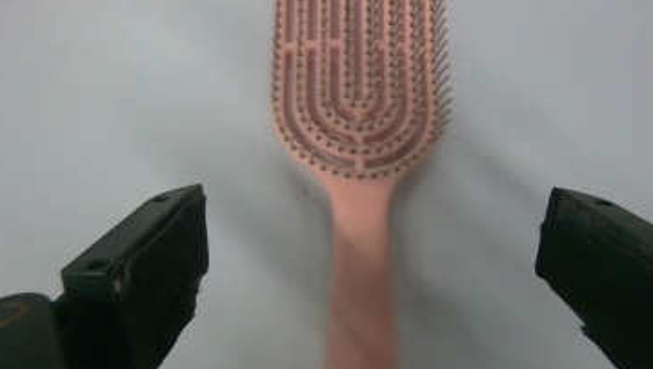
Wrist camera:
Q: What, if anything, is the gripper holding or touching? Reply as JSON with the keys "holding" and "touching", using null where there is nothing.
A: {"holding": null, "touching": null}
Q: What distance separates the handle at pixel <361, 329> from pixel <479, 80>?
A: 118 millimeters
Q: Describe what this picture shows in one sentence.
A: A pink hairbrush with curved open slots in its head lies on a pale surface, between the two dark jaws of an open gripper.
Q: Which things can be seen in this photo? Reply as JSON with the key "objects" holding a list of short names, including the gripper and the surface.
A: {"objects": ["pink hairbrush", "dark gripper jaws", "pale surface"]}
